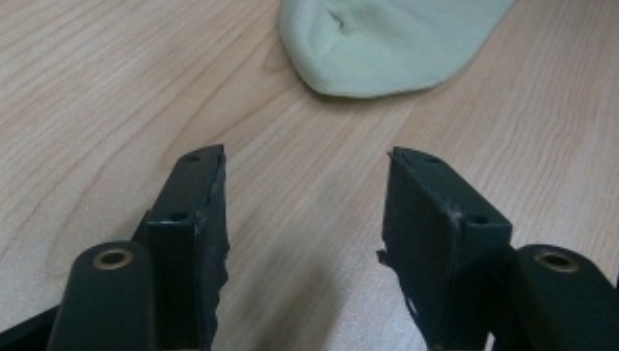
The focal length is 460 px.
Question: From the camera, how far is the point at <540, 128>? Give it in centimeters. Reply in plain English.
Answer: The distance from the camera to the point at <540, 128> is 17.3 centimeters.

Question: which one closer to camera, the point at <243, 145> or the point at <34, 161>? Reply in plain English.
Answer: Weighing the point at <243, 145> against the point at <34, 161> for camera distance, the nearer is the point at <34, 161>.

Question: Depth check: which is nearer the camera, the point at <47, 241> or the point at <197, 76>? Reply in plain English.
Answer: Between the point at <47, 241> and the point at <197, 76>, the lens is nearest to the point at <47, 241>.

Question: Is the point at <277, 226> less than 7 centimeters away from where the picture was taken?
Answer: no

